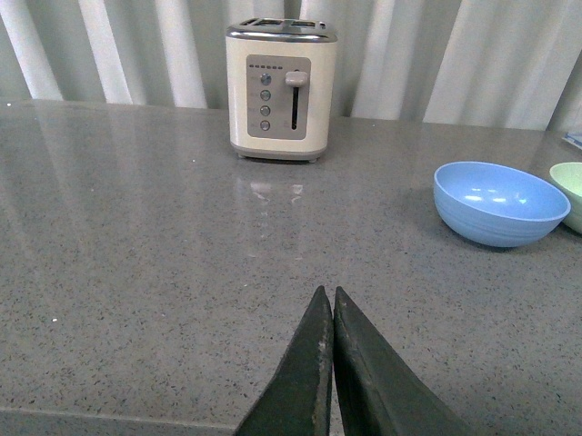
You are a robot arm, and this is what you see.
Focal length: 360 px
Input: Point to the green bowl, then give the depth in inches.
Output: x=568, y=193, 15.3 inches
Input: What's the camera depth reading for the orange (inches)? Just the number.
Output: Orange not found
Input: Please report the distance between the lens and point x=125, y=244. Give it in inches. Just the number.
Output: 14.4
Input: Work out how far point x=151, y=136 is from the camera's viewpoint. Give it in inches. Just the number.
Output: 25.5
